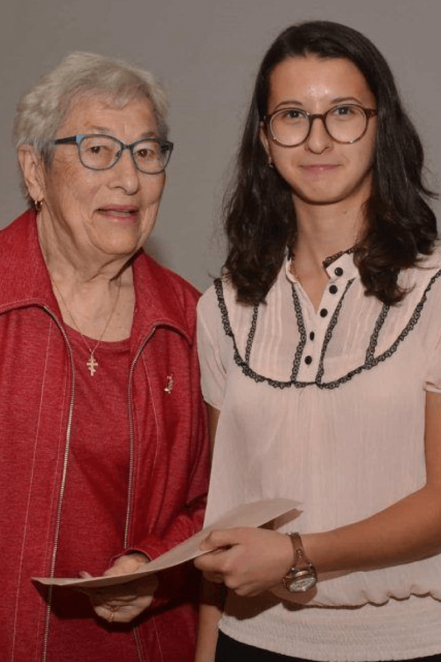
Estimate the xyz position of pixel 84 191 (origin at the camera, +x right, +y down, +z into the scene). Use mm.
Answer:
(-277, -283, 2293)

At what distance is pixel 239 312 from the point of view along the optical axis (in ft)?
7.53

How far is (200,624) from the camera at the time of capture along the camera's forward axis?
7.77 feet

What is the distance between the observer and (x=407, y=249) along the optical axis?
210cm

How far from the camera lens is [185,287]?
254cm

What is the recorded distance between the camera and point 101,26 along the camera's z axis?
3256 millimetres

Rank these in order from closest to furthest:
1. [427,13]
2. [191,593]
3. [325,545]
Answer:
[325,545], [191,593], [427,13]

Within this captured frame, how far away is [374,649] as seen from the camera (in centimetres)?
204

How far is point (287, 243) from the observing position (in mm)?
2316

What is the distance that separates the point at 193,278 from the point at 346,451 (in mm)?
1322

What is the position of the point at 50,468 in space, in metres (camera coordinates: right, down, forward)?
(-0.34, 0.27, 2.25)

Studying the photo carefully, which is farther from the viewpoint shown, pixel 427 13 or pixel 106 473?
pixel 427 13

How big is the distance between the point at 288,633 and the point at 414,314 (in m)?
0.64

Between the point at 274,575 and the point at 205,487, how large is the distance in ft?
1.64

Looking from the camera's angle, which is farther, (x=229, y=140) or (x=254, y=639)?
(x=229, y=140)

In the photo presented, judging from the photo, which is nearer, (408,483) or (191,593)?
(408,483)

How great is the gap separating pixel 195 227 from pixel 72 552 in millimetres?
1269

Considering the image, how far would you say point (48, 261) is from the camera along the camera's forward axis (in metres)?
2.40

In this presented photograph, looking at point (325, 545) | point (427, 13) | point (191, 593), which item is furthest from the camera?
point (427, 13)

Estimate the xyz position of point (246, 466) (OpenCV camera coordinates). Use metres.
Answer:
(0.05, 0.27, 2.23)

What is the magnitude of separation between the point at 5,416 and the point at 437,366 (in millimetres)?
856

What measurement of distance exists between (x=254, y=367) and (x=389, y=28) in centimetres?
127

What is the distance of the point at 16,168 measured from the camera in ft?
11.1
